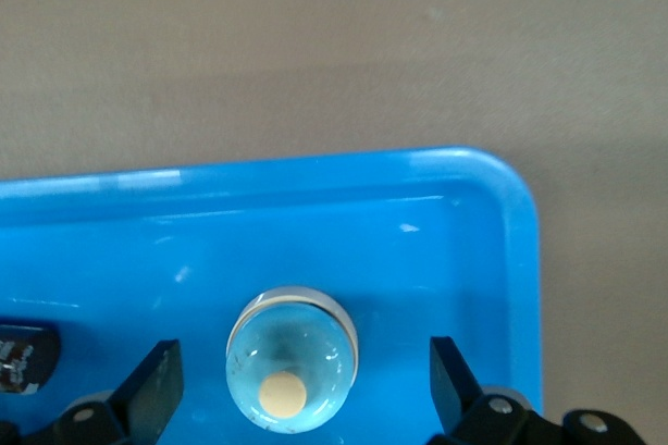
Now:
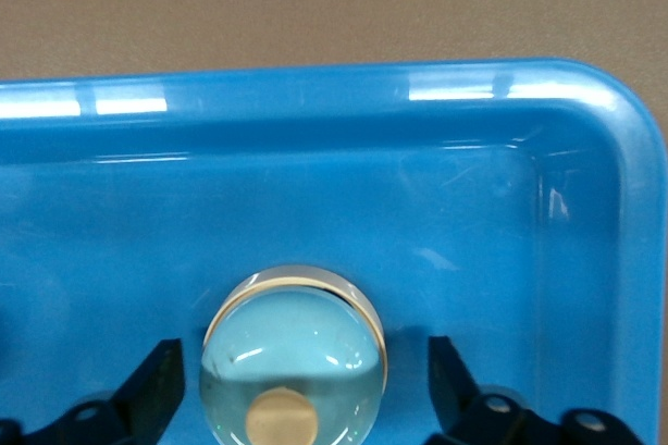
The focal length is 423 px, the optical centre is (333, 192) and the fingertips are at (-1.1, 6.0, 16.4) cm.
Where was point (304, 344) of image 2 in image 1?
[297, 343]
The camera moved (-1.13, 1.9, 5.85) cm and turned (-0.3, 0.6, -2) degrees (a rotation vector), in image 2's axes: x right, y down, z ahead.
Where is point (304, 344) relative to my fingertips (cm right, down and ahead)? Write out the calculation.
Match in image 1: (297, 343)
Lens distortion: small
With the camera's turn undone = (297, 343) rotated by (0.3, -0.6, 2) degrees = (287, 339)
Shift in x = 287 - 304 = -17 px
Pixels from centre = 287 - 333 = -46 px
Depth = (focal length · move right - pixels from centre · move ahead) / shift = (423 · (-1.13) - (-46) · 5.85) / (-17) = (-477.99 - (-269.1)) / (-17) = -208.89 / (-17) = 12.3 cm
Right of the camera = (x - centre x) · depth / focal length = (304 - 333) · 12.3 / 423 = -0.8 cm
Down from the camera = (y - centre y) · depth / focal length = (344 - 192) · 12.3 / 423 = 4.4 cm
Offset = (right, down, depth) - fingertips = (-0.8, 4.4, 12.3) - (-1.1, 6.0, 16.4) = (0.3, -1.6, -4.1) cm
Would the fingertips close on that exact spot? no
